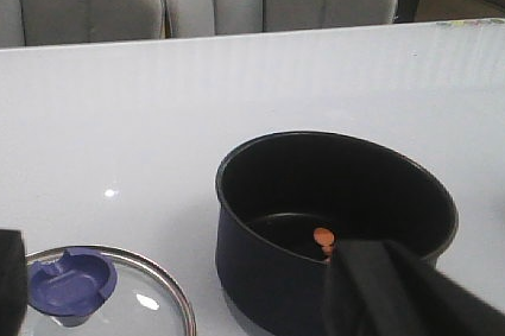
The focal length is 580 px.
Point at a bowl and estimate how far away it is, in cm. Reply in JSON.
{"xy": [286, 184], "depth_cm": 52.4}
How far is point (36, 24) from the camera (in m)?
1.12
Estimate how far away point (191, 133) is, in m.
0.68
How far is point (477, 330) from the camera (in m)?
0.08
